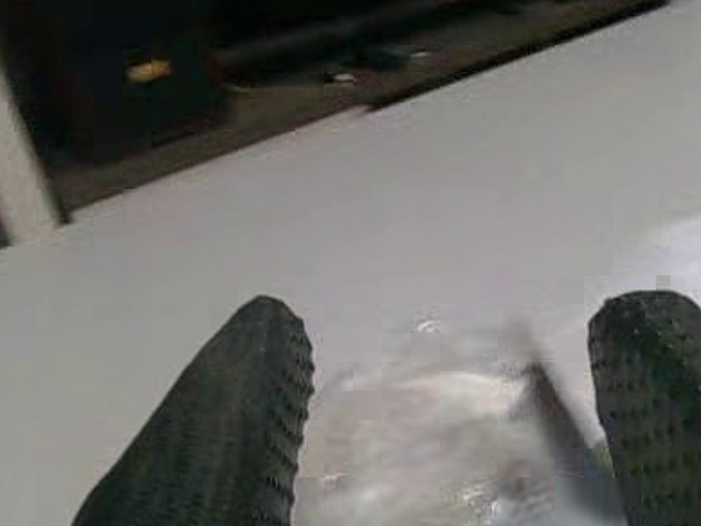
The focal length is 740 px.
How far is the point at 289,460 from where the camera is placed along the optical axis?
0.272ft

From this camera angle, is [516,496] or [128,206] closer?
[516,496]

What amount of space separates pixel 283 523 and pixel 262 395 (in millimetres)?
15

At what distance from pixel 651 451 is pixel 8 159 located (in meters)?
0.99

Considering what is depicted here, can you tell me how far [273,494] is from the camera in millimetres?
73

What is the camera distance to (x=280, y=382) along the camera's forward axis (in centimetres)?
8.1

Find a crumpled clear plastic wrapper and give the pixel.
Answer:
(426, 474)

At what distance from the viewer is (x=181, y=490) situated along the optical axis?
0.207 feet

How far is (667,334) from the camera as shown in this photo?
0.261 ft

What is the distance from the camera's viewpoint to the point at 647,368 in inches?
3.19

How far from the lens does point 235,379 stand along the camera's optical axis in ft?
0.25

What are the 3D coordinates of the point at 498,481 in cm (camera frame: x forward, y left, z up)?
(21.1, -4.3, -6.4)

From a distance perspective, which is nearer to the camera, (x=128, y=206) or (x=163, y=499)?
(x=163, y=499)

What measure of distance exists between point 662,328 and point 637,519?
0.078 feet

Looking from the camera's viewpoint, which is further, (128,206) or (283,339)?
(128,206)

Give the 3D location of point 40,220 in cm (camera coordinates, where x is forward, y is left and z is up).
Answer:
(98.0, 40.7, 5.5)

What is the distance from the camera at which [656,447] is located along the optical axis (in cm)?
7.8

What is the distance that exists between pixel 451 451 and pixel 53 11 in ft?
3.04
